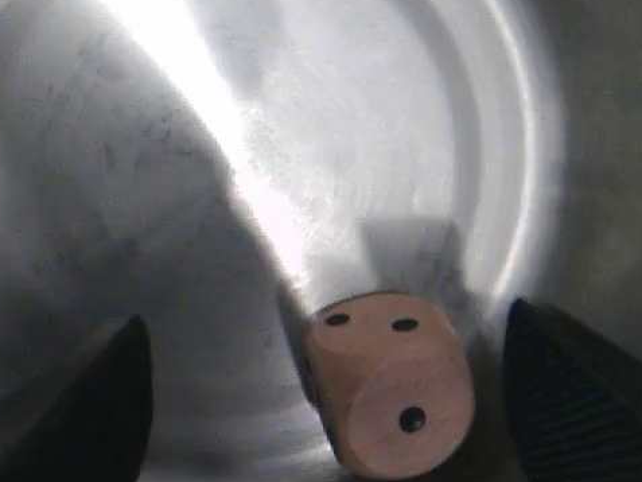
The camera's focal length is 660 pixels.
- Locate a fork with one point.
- No fork in view, so I can't say.
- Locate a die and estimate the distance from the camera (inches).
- (389, 381), 5.3 inches
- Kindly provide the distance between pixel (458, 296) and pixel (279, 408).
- 2.0 inches or so.
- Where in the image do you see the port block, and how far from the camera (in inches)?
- I don't see the port block anywhere in the frame.
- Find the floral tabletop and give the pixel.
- I can't find the floral tabletop in this picture.
